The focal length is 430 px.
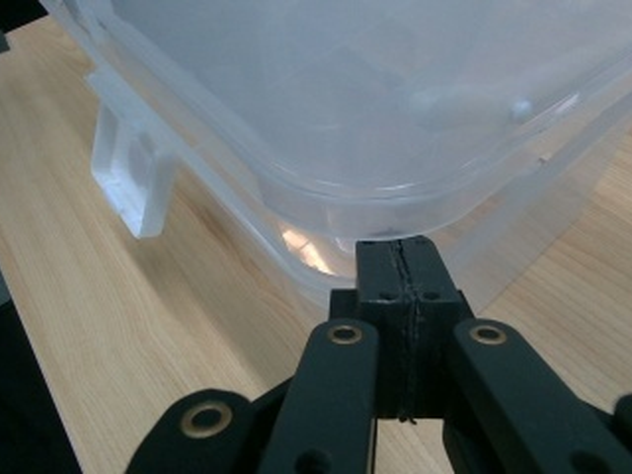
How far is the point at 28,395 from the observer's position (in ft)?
0.924

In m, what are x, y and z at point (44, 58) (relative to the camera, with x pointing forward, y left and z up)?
(0.438, 0.261, 0.173)

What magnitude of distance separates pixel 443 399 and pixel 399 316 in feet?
0.061

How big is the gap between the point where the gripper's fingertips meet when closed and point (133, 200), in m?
0.149

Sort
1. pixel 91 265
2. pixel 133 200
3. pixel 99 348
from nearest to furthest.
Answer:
1. pixel 133 200
2. pixel 99 348
3. pixel 91 265

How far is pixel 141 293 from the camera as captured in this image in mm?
255

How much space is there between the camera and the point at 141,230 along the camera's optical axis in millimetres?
208

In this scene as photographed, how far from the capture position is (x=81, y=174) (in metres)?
0.325

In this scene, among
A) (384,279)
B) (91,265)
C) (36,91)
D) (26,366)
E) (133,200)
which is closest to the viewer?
(384,279)

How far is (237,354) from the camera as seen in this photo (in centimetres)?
22.2

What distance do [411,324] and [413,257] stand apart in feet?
0.072

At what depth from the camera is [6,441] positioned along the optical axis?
0.266m

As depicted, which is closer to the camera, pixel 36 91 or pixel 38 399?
pixel 38 399

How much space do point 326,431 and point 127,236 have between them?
260 mm

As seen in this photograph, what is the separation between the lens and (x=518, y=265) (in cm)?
21.1

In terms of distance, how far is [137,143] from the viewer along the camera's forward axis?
0.212 m

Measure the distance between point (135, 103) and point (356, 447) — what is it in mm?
198

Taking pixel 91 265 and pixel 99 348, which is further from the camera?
pixel 91 265

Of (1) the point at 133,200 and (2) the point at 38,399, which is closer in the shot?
(1) the point at 133,200

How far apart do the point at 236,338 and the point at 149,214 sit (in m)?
0.076

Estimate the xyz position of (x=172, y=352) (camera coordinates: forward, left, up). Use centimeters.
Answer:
(23.0, 7.4, -6.0)

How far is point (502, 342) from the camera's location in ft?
0.223

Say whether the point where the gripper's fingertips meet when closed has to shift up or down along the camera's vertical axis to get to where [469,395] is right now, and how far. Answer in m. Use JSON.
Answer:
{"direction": "down", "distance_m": 0.018}

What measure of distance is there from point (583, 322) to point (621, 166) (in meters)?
0.112

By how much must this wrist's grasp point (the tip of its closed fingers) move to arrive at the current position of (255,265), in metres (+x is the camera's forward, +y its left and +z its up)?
(0.141, 0.053, -0.010)

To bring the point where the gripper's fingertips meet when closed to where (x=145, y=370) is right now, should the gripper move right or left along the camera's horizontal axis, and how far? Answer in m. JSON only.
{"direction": "left", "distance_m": 0.106}

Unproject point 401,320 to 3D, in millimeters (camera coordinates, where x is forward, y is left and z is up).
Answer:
(80, -16, -16)
